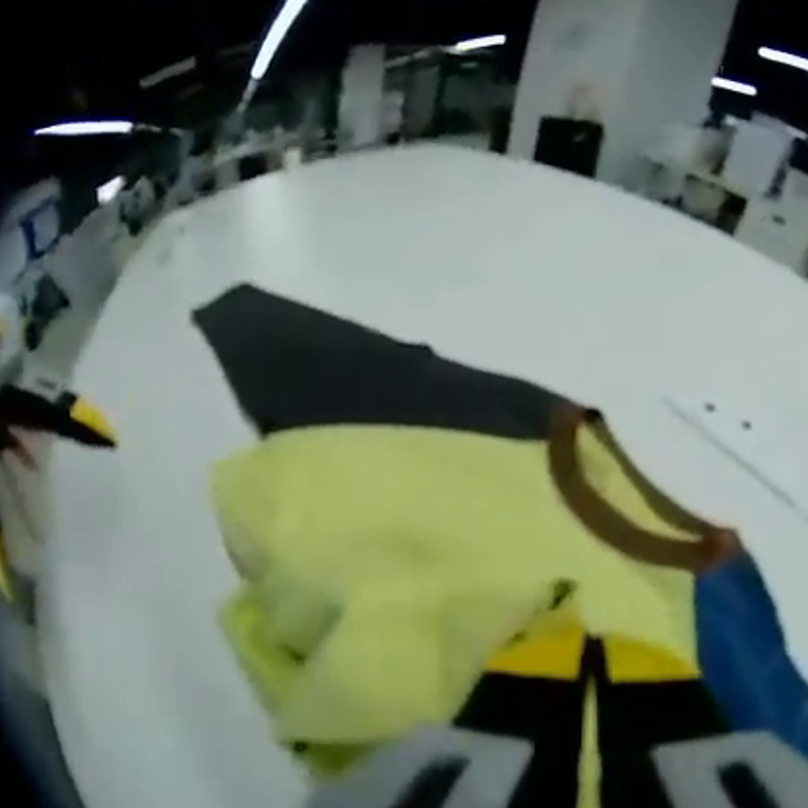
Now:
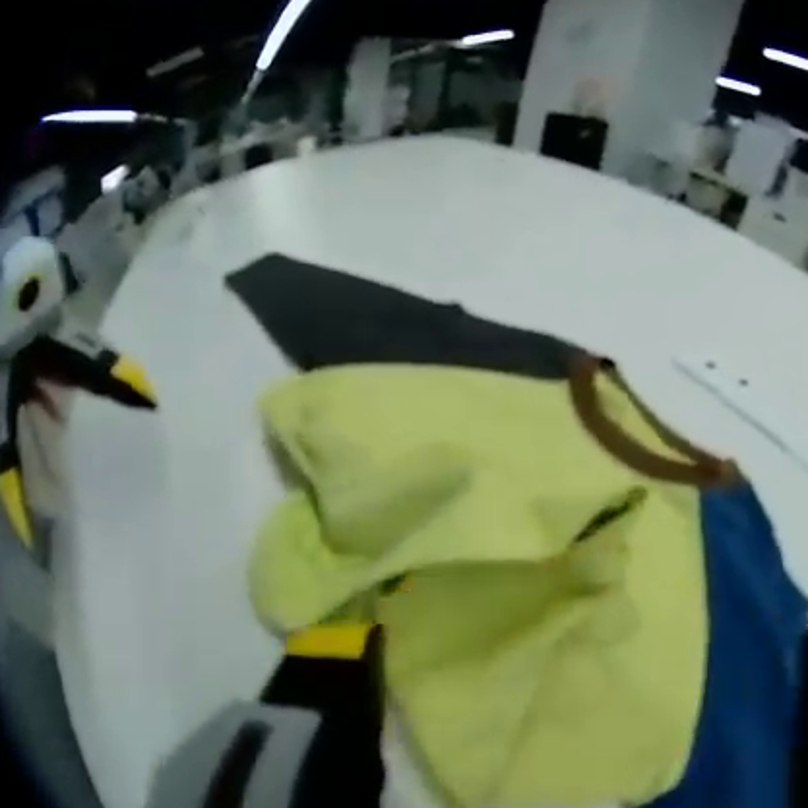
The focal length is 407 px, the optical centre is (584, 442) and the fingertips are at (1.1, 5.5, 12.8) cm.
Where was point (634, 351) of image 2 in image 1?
[623, 394]
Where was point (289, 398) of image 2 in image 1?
[241, 471]
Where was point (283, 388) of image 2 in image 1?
[236, 460]
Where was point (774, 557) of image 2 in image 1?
[775, 643]
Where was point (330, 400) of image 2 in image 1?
[284, 472]
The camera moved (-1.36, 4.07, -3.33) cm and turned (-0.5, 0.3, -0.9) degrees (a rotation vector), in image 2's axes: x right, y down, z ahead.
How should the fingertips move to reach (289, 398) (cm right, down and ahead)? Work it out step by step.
Match in image 1: (241, 471)
Lens distortion: too large to triangulate
Depth by eye ≈ 21.4 cm
Right of the camera ≈ -19.3 cm
Down from the camera ≈ -2.9 cm
From the fingertips = (right, down, depth) - fingertips = (-19.3, -2.9, 21.4) - (1.1, 5.5, 12.8) = (-20.4, -8.4, 8.6) cm
Between the fingers? no
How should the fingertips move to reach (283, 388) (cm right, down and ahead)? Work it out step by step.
Match in image 1: (236, 460)
Lens distortion: too large to triangulate
Depth by eye ≈ 21.7 cm
Right of the camera ≈ -20.2 cm
Down from the camera ≈ -3.7 cm
From the fingertips = (right, down, depth) - fingertips = (-20.2, -3.7, 21.7) - (1.1, 5.5, 12.8) = (-21.3, -9.2, 8.9) cm
Between the fingers? no
